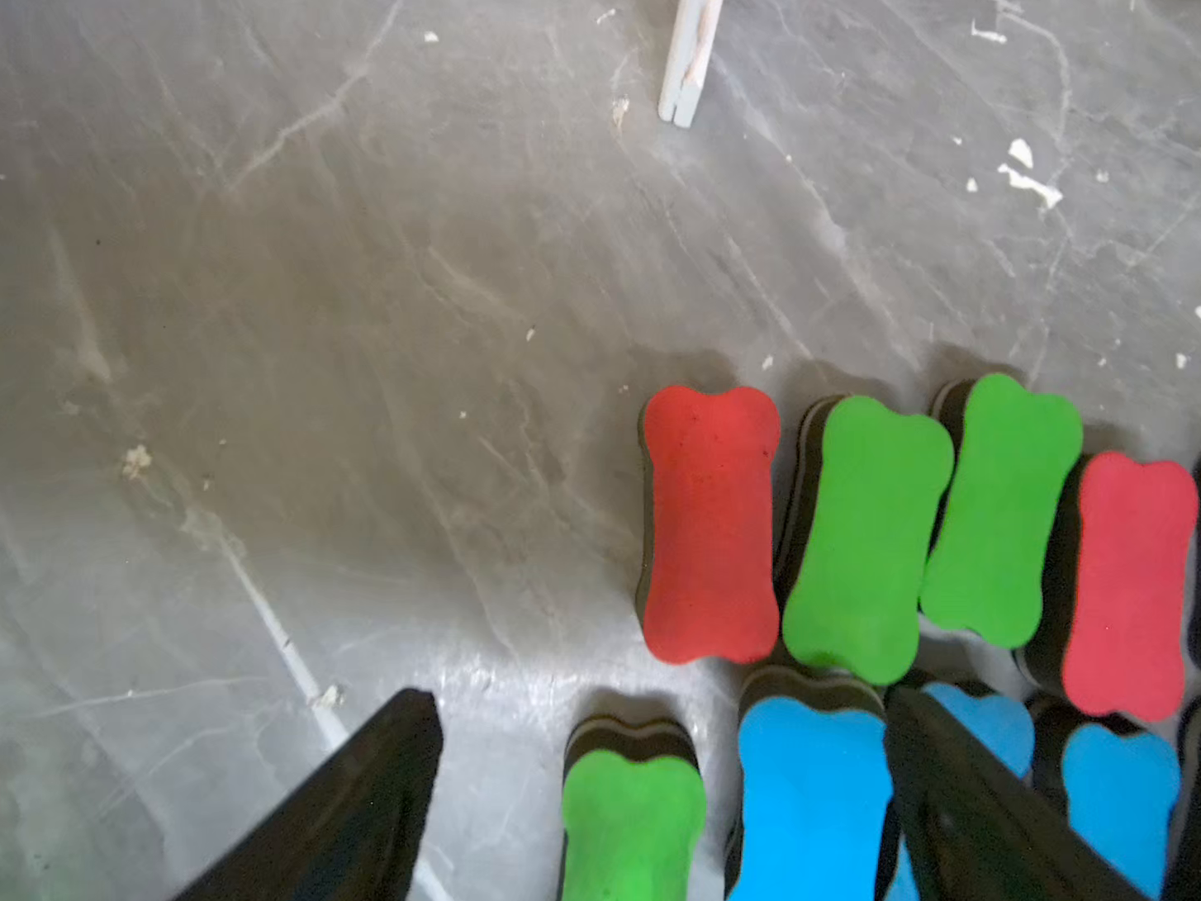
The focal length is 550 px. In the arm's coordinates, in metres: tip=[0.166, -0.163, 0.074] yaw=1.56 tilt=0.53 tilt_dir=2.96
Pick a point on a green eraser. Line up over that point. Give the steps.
Green eraser: at (873, 474)
Spot straight below the gripper: (630, 609)
Offset right in the image ~ 0.069 m
Offset up in the image ~ 0.037 m
Image right, in the arm's axes = (cos(yaw), sin(yaw)) = (cos(1.56), sin(1.56)) = (0.011, 1.000)
Image up, in the arm's axes = (-sin(yaw), cos(yaw)) = (-1.000, 0.011)
Move = offset right * image right + offset up * image up = 0.069 * (0.011, 1.000) + 0.037 * (-1.000, 0.011) = (-0.036, 0.069) m
New position = tip + move = (0.166, -0.163) + (-0.036, 0.069) = (0.130, -0.094) m
Distance to move = sqrt((-0.036)**2 + 0.069**2) = 0.078 m
Lined up before the move (within 0.02 m)? 0.078 >= 0.02, so no
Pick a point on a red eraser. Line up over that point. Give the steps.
Red eraser: at (708, 598)
Spot straight below the gripper: (630, 609)
Offset right in the image ~ 0.021 m
Offset up in the image ~ 0.005 m
Image right, in the arm's axes = (cos(yaw), sin(yaw)) = (cos(1.56), sin(1.56)) = (0.011, 1.000)
Image up, in the arm's axes = (-sin(yaw), cos(yaw)) = (-1.000, 0.011)
Move = offset right * image right + offset up * image up = 0.021 * (0.011, 1.000) + 0.005 * (-1.000, 0.011) = (-0.005, 0.021) m
New position = tip + move = (0.166, -0.163) + (-0.005, 0.021) = (0.161, -0.142) m
Distance to move = sqrt((-0.005)**2 + 0.021**2) = 0.022 m
Lined up before the move (within 0.02 m)? 0.022 >= 0.02, so no
